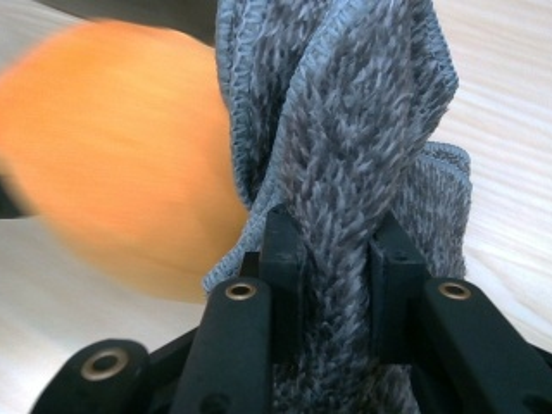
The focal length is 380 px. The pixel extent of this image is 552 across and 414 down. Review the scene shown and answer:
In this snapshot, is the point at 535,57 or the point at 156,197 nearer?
the point at 156,197

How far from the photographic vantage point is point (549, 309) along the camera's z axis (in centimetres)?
18.9

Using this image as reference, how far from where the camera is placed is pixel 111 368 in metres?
0.059

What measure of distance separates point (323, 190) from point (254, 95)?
0.028 meters

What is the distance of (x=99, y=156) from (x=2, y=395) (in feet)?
0.521

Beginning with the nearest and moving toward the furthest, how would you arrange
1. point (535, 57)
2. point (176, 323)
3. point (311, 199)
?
point (311, 199) < point (176, 323) < point (535, 57)

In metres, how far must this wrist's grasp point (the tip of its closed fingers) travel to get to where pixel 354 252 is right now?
0.033

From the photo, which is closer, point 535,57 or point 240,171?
point 240,171

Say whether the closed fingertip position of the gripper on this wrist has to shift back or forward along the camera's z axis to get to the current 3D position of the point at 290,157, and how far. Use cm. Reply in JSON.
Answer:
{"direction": "back", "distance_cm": 3.1}

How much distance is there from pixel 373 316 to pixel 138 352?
4.6 centimetres

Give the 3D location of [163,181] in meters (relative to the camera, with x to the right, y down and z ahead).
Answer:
(-0.037, -0.008, 0.127)

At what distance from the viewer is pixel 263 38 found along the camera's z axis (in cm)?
8.2

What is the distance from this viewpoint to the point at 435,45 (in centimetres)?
8.1

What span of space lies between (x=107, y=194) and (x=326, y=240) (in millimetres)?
81

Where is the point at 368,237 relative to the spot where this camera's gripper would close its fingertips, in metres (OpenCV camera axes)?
(0.006, 0.000, -0.032)

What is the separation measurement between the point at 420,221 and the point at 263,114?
0.051m

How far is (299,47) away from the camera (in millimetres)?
82

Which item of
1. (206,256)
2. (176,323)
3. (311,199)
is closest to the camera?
(311,199)

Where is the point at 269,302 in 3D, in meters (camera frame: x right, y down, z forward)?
(-0.001, 0.017, 0.066)

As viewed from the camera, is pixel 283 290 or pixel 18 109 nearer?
pixel 283 290

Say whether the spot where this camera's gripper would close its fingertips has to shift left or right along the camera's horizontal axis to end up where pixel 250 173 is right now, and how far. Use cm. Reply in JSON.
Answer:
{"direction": "left", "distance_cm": 2.1}

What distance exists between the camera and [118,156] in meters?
0.123

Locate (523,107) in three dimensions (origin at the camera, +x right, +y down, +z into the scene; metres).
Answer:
(0.167, -0.067, 0.243)

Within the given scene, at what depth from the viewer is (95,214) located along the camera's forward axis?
0.126m

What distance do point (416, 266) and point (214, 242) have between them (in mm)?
64

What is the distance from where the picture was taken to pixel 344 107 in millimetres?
75

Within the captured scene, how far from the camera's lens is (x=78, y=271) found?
0.223 metres
